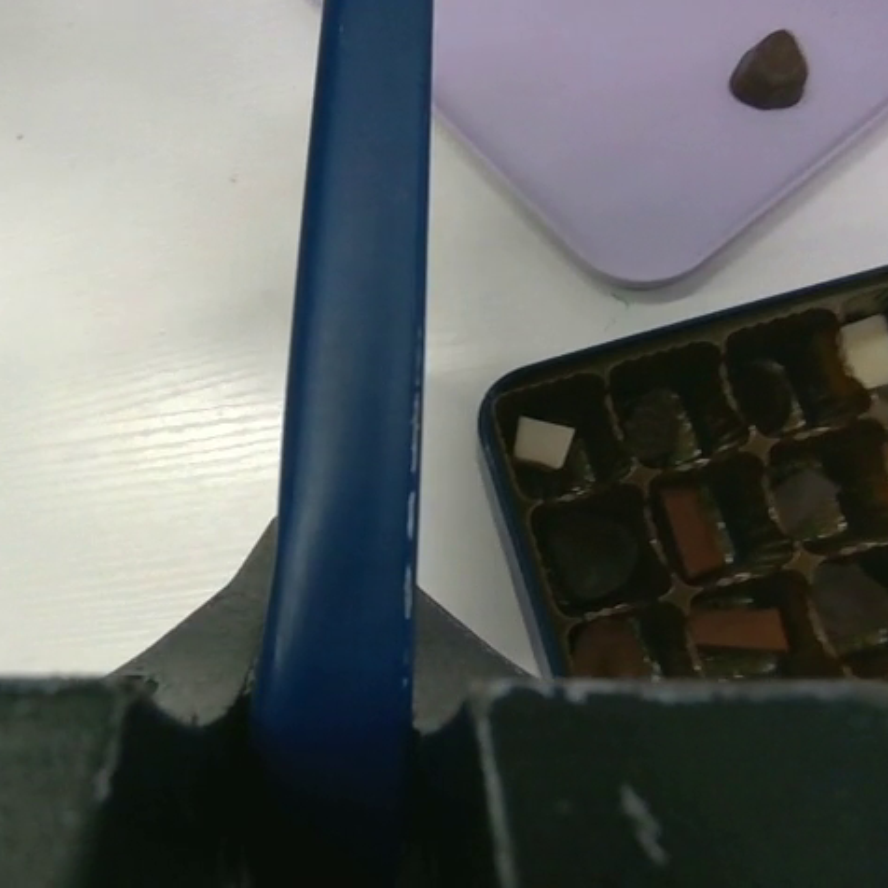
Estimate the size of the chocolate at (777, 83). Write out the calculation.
Actual size ≈ 3.0 cm
Edge pixels: (750, 48), (793, 103)
Size in the image = √((793 − 750)² + (103 − 48)²) = 70 px
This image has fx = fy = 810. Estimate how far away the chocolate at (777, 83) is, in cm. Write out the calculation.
Depth = focal length × actual size / size in the image = 810 × 3.0 / 70 = 34.7 cm
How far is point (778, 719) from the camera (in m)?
0.033
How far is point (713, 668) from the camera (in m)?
0.295
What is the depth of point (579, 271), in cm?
35.7
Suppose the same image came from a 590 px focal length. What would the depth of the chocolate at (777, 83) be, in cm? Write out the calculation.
Depth = focal length × actual size / size in the image = 590 × 3.0 / 70 = 25.3 cm
